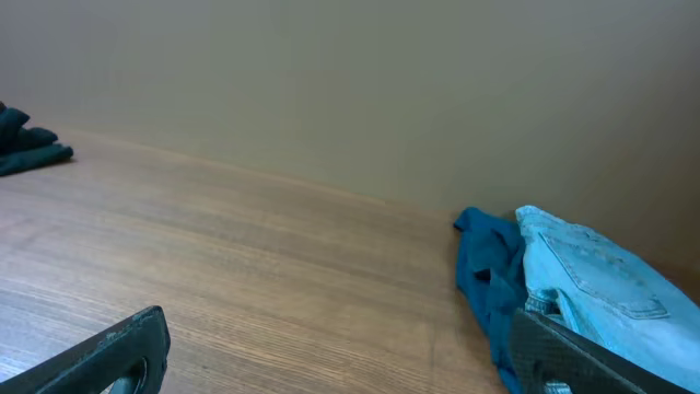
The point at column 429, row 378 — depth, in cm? Approx. 30.8 centimeters.
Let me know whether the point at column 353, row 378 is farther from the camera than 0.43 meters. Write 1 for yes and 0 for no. 0
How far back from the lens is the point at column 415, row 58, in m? Approx. 0.531 meters.
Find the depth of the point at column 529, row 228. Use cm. Approx. 48.3 centimeters.
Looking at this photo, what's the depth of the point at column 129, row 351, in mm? Approx. 77 millimeters.
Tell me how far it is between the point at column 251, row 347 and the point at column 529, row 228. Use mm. Approx. 387 millimeters.
